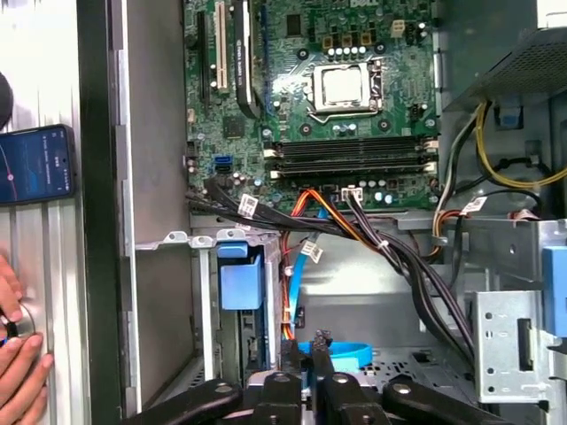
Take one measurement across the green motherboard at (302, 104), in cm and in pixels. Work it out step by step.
Physical span: about 24.2 cm
Endpoints: (187, 106), (434, 103)
Span in the image = sqrt((434 - 187)^2 + (106 - 103)^2) = 247 px
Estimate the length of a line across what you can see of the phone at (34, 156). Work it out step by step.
Physical span: about 7.8 cm
Endpoints: (32, 129), (39, 201)
Span in the image = sqrt((39 - 32)^2 + (201 - 129)^2) = 72 px
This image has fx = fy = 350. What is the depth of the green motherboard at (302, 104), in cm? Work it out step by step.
Depth = focal length * physical span / span in the image = 350 * 24.2 / 247 = 34.3 cm
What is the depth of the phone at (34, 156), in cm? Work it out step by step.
Depth = focal length * physical span / span in the image = 350 * 7.8 / 72 = 37.9 cm
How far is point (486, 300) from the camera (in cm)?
18.9
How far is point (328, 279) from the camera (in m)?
0.36
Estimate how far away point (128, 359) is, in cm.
20.2
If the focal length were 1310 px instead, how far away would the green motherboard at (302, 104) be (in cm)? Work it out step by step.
Depth = focal length * physical span / span in the image = 1310 * 24.2 / 247 = 128.3 cm
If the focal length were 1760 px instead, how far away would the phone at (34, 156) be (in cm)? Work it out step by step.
Depth = focal length * physical span / span in the image = 1760 * 7.8 / 72 = 190.7 cm
